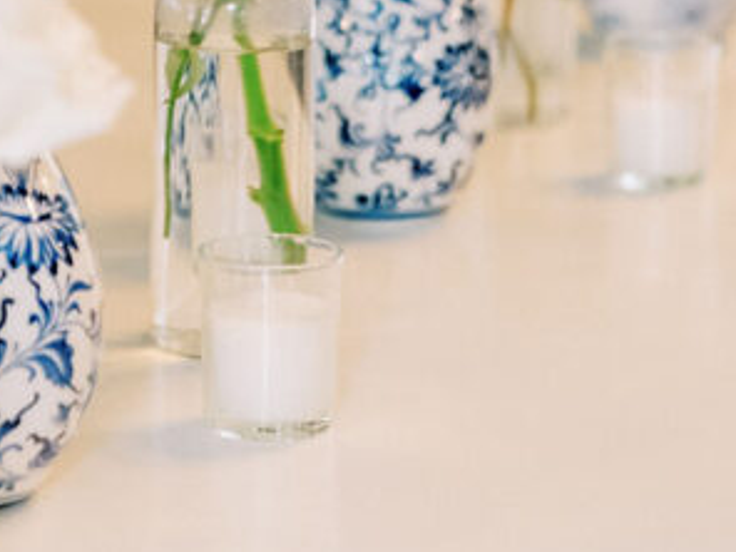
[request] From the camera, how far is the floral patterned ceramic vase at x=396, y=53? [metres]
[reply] I'd estimate 1.60 m.
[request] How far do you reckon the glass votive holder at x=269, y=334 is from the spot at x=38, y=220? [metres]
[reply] About 0.12 m apart.
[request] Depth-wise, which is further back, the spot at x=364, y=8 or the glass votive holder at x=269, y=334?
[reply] It would be the spot at x=364, y=8.
